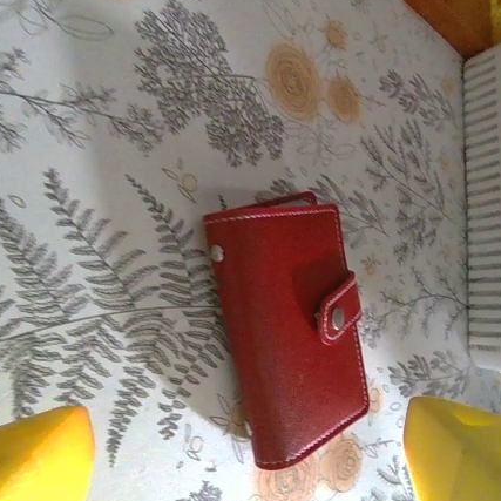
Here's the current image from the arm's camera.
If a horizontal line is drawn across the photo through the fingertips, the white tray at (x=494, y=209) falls above it.
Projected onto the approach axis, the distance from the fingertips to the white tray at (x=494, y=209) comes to 0.245 m.
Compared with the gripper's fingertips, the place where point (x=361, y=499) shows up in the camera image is lower.
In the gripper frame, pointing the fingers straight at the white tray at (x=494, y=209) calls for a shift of 0.183 m to the right and 0.042 m down.
